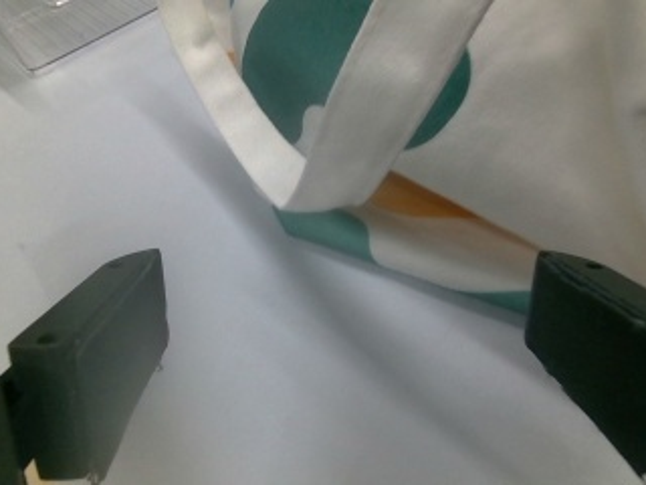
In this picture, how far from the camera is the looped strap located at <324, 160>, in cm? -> 14 centimetres, roughly.
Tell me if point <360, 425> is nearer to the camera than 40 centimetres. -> yes
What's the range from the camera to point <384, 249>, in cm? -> Close to 20 centimetres.
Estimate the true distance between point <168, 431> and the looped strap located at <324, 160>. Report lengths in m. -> About 0.12 metres apart.
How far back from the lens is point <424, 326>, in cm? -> Around 19 centimetres.
